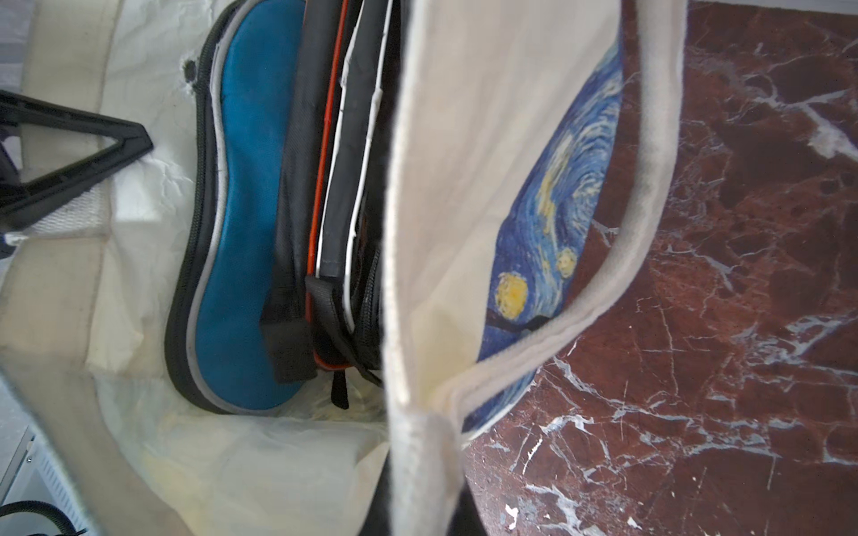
Given the gripper's current pointing direction, how far ahead of the fingertips is the blue case at pixel (246, 232)? Report lengths in centimeters.

9.1 cm

As seen by the hand camera, should the hand move up or down to line up on the blue case at pixel (246, 232)?

Up

The blue case at pixel (246, 232), relative to the gripper: left side or right side?

Left

